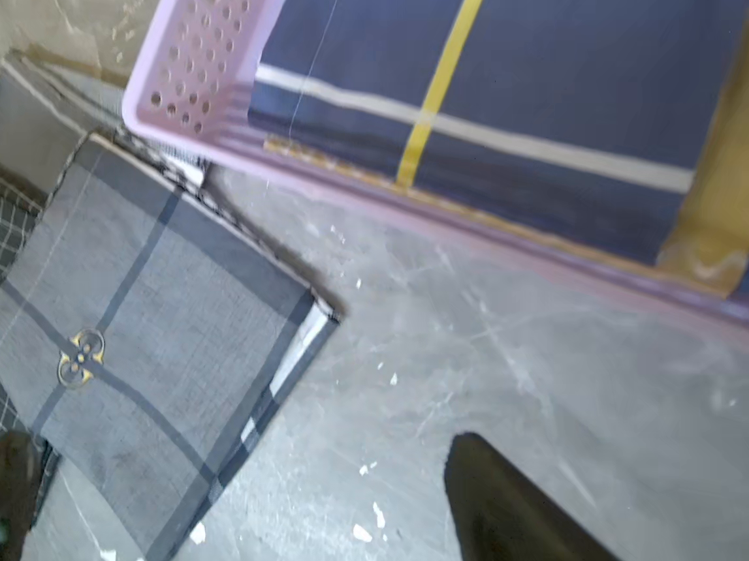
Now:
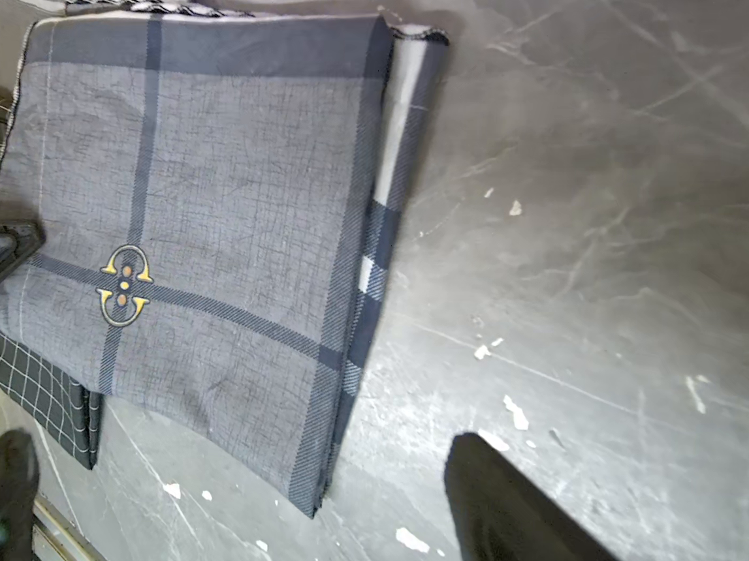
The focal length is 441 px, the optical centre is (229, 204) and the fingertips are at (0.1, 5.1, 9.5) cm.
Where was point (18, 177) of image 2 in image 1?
[39, 239]
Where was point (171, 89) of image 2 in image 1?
[168, 242]
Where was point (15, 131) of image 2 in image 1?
[51, 206]
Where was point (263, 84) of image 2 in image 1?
[230, 279]
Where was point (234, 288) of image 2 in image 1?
[160, 394]
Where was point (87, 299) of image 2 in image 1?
[51, 355]
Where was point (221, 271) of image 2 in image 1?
[155, 378]
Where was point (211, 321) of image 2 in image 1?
[134, 410]
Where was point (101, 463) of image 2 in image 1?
[41, 526]
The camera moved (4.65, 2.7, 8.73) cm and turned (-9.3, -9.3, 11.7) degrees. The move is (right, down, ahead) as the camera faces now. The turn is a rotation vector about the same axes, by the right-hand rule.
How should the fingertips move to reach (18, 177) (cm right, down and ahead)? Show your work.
Match in image 1: (39, 239)
Lens distortion: small
Corrected for the turn = (39, 239) rotated by (9.3, 9.3, -11.7) degrees = (123, 196)
Shift in x = 123 - 18 = 105 px
Pixels from centre = 123 - 229 = -106 px
Depth = (focal length * move right - pixels from centre * move ahead) / shift = (441 * 4.65 - (-106) * 8.73) / 105 = (2050.65 - (-925.38)) / 105 = 2976.03 / 105 = 28.3 cm
Right of the camera = (x - centre x) * depth / focal length = (18 - 229) * 28.3 / 441 = -13.5 cm
Down from the camera = (y - centre y) * depth / focal length = (177 - 204) * 28.3 / 441 = -1.7 cm
Offset = (right, down, depth) - fingertips = (-13.5, -1.7, 28.3) - (0.1, 5.1, 9.5) = (-13.6, -6.8, 18.8) cm
Would closing now pinch that exact spot? no
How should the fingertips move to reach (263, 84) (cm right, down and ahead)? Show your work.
Match in image 1: (230, 279)
Lens distortion: small, but non-square pixels can throw off triangulation
Estimated depth ≈ 19.9 cm
Right of the camera ≈ 1.5 cm
Down from the camera ≈ -5.0 cm
Offset = (right, down, depth) - fingertips = (1.5, -5.0, 19.9) - (0.1, 5.1, 9.5) = (1.4, -10.1, 10.4) cm
Would closing now pinch that exact spot? no
